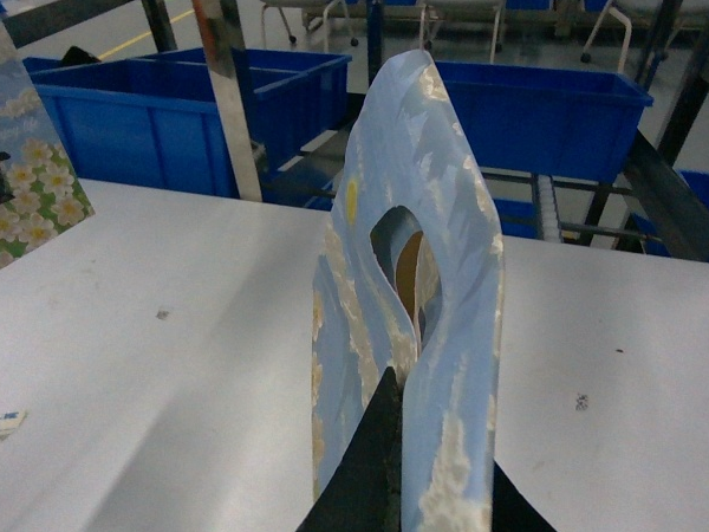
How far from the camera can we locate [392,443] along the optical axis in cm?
7.3

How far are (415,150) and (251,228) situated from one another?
23.17 inches

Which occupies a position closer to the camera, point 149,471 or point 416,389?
point 416,389

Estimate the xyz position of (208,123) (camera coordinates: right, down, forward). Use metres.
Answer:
(-0.225, -0.221, 0.734)

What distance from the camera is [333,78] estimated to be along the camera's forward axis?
1199 millimetres

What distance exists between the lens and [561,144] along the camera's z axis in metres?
0.941

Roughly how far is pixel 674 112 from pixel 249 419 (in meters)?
1.150

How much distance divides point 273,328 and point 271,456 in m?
0.150

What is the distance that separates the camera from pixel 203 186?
799 millimetres

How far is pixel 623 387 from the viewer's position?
0.435 meters

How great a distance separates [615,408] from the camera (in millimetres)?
420

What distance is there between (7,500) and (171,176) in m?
0.549

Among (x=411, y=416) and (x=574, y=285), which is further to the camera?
(x=574, y=285)

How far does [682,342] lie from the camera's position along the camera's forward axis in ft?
1.550

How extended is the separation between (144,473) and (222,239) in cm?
32.2

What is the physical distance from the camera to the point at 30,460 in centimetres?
41.1

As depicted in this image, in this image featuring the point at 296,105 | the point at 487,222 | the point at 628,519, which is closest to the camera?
the point at 487,222

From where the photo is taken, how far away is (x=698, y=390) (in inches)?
16.87

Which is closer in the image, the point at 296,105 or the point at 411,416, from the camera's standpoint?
the point at 411,416

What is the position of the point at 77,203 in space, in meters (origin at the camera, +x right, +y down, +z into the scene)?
(-0.189, -0.043, 0.325)

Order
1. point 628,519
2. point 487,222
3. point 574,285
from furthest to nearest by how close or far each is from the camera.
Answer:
point 574,285 → point 628,519 → point 487,222

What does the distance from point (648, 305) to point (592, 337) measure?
8.9 cm

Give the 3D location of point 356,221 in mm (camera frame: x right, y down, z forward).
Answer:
(1, -13, 134)
